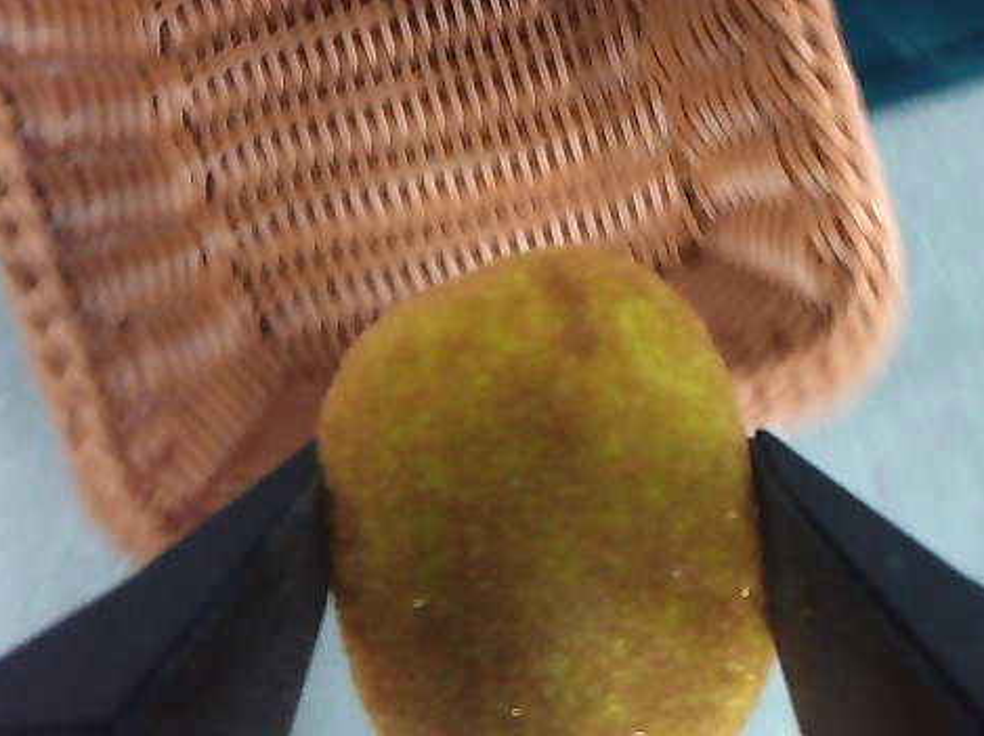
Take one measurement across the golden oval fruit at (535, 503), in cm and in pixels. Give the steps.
True span ≈ 4.8 cm
Edges: (332, 526), (749, 480)
Span in pixels = √((749 − 332)² + (526 − 480)²) = 420 px
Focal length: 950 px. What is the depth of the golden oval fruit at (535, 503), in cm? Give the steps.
Distance from the camera = focal length × true span / span in pixels = 950 × 4.8 / 420 = 10.9 cm
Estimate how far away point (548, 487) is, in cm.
10.4
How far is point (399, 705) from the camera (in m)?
0.104
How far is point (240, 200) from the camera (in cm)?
27.1
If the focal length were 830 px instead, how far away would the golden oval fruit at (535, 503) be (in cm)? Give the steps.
Distance from the camera = focal length × true span / span in pixels = 830 × 4.8 / 420 = 9.5 cm
